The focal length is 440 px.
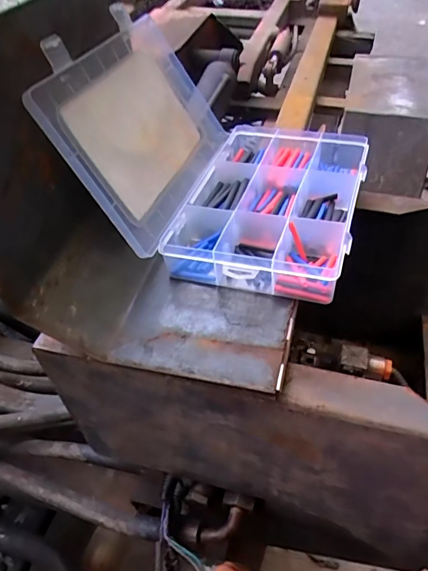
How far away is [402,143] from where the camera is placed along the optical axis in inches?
49.75

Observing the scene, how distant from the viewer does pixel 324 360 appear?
0.452m

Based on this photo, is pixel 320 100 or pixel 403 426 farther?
pixel 320 100

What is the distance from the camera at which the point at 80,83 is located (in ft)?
1.050

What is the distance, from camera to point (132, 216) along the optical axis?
0.340 meters

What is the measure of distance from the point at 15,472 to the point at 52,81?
0.446 meters

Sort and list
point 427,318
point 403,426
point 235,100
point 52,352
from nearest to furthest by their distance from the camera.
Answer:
point 403,426, point 52,352, point 427,318, point 235,100

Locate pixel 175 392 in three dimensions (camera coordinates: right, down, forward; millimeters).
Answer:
(-27, 74, 298)

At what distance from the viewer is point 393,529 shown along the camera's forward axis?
1.209 feet

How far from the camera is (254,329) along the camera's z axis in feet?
0.990

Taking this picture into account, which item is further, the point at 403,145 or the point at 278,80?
the point at 278,80

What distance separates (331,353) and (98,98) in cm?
43.4

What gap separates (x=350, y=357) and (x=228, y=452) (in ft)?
0.494

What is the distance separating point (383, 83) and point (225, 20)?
83.0 cm

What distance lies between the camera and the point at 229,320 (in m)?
0.309

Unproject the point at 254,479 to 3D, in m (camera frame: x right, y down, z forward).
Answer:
(0.036, 0.173, 0.381)

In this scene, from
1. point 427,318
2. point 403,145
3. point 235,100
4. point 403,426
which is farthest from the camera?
point 235,100

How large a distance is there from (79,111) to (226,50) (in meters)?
1.147

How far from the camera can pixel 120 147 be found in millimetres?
348

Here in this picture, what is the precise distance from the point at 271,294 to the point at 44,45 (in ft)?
0.726

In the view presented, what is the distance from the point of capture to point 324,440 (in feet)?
0.951

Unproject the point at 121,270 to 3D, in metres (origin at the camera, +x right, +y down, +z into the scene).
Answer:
(-0.072, -0.011, 0.342)
